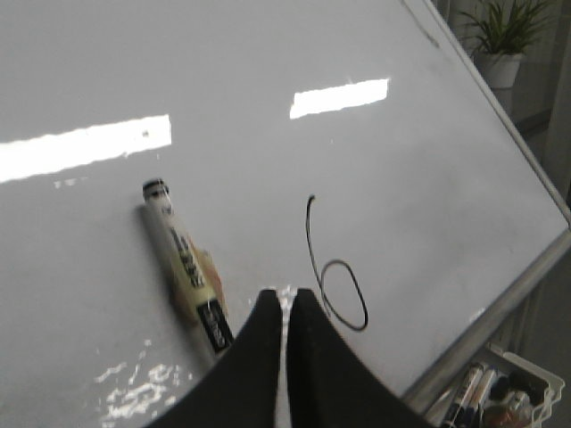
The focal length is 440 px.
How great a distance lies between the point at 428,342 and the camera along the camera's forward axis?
14.05 inches

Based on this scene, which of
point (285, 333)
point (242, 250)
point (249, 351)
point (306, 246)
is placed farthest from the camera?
point (306, 246)

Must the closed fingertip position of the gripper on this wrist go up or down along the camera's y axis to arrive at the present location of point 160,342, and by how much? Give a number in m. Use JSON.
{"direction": "down", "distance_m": 0.049}

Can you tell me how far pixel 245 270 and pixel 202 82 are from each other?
0.494 ft

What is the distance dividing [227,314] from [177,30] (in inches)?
8.81

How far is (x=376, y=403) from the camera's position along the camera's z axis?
68 mm

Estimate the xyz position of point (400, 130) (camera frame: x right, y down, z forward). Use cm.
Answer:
(11.9, -6.8, 46.1)

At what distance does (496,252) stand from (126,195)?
378mm

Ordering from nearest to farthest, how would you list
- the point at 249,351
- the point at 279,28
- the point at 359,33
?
the point at 249,351 → the point at 279,28 → the point at 359,33

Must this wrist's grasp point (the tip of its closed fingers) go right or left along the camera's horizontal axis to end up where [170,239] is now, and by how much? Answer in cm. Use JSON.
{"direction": "left", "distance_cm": 6.4}

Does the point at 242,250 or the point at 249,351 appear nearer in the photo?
the point at 249,351

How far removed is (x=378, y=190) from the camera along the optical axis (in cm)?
40.2

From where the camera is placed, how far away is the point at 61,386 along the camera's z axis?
0.214m

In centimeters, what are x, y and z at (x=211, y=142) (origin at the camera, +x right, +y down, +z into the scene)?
(-5.5, -3.9, 32.2)

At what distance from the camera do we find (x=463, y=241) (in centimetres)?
44.1

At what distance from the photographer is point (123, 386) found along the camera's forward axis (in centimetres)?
22.8

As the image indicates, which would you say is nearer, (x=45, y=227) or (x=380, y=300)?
(x=45, y=227)

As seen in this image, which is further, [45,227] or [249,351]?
[45,227]

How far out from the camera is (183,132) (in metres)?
0.313

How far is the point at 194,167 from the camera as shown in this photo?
30.5cm

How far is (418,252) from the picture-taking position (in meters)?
0.397

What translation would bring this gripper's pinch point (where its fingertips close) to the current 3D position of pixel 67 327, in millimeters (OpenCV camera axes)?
(-111, 34, 109)

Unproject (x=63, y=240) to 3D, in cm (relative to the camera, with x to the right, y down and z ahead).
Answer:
(-12.1, 2.4, 24.2)

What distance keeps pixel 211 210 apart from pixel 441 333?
0.723 feet

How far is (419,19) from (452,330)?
0.414 meters

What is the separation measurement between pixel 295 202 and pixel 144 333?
148 millimetres

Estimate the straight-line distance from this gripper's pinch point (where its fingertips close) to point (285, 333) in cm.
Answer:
8.5
